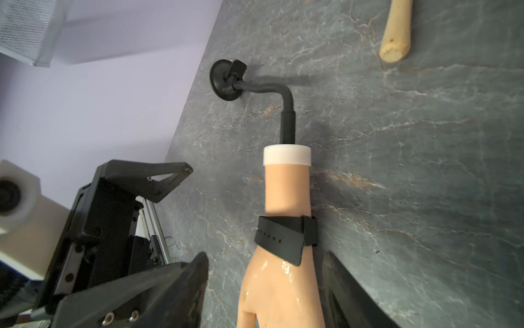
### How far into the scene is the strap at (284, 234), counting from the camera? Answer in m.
0.137

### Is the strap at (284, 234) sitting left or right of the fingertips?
right

